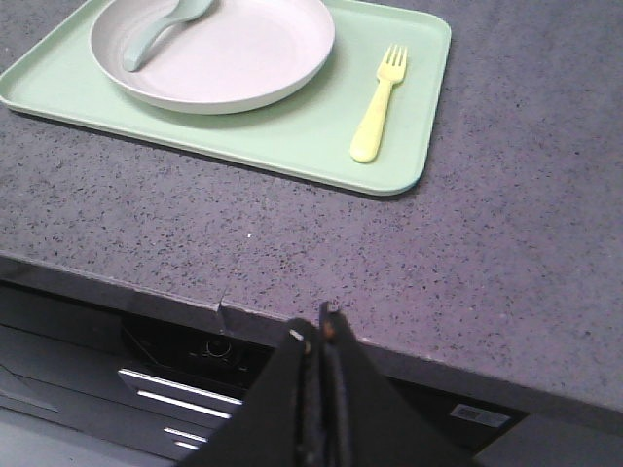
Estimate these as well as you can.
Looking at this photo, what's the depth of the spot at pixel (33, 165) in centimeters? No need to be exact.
38cm
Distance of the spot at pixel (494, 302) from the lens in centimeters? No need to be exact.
32cm
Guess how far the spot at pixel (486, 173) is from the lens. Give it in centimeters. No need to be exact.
39cm
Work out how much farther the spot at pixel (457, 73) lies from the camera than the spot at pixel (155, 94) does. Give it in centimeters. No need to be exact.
8cm
